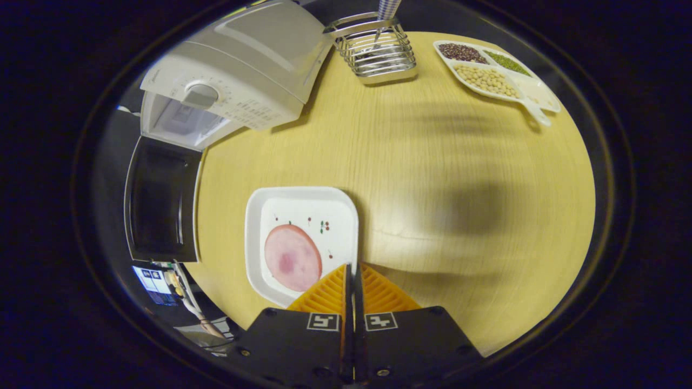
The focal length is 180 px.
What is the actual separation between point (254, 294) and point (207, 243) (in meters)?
0.21

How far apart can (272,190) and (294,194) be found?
30 mm

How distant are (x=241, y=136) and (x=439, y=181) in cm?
32.5

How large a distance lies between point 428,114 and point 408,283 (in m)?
0.17

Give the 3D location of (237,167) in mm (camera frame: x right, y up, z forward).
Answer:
(-188, 60, 249)

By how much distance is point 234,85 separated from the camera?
0.10 m

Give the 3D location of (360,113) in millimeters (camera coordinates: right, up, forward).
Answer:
(13, 100, 162)

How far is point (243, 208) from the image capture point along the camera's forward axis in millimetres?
223

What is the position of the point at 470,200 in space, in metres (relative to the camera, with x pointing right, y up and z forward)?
(0.095, -0.002, 0.111)

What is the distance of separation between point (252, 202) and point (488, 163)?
0.800 feet

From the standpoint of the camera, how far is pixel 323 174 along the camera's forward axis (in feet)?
0.55

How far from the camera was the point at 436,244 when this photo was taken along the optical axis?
0.387 ft

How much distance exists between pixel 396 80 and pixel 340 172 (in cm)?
14.1

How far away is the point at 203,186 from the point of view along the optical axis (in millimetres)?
327

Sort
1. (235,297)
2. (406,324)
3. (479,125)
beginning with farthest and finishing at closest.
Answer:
(235,297) > (479,125) > (406,324)

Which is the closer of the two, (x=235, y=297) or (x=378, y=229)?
(x=378, y=229)

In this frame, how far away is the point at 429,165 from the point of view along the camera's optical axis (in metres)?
0.13

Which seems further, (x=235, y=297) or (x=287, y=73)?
(x=235, y=297)

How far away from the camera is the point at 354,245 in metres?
0.13

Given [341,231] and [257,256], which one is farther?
[257,256]

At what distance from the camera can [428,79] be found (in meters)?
0.13

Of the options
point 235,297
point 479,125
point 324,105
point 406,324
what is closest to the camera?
point 406,324

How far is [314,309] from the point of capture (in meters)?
0.08
